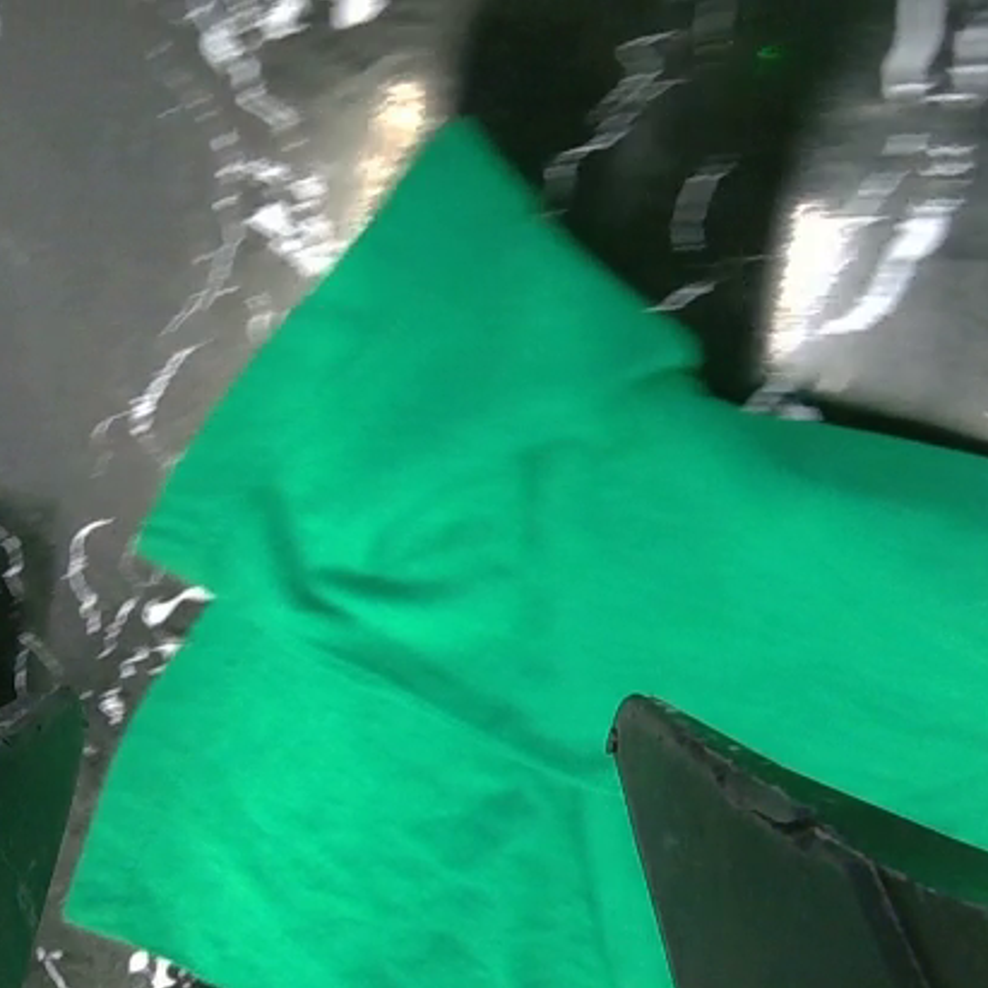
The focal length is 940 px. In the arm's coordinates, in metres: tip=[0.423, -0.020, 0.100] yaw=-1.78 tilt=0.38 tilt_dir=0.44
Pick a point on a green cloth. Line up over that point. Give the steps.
Green cloth: pixel (551, 602)
Going straight down, the gripper lands at: (434, 488)
Offset right in the picture ≈ 0.030 m
Offset up in the picture ≈ -0.026 m
Picture right, in the arm's axes = (cos(yaw), sin(yaw)) = (cos(-1.78), sin(-1.78)) = (-0.208, -0.978)
Picture up, in the arm's axes = (-sin(yaw), cos(yaw)) = (0.978, -0.208)
Move = offset right · picture right + offset up · picture up = 0.030 · (-0.208, -0.978) + (-0.026) · (0.978, -0.208) = (-0.032, -0.024) m
Target = tip + move = (0.423, -0.020) + (-0.032, -0.024) = (0.391, -0.044) m
Length of the move = √((-0.032)² + (-0.024)²) = 0.040 m
Already lined up (within 0.02 m)? 0.040 ≥ 0.02, so no
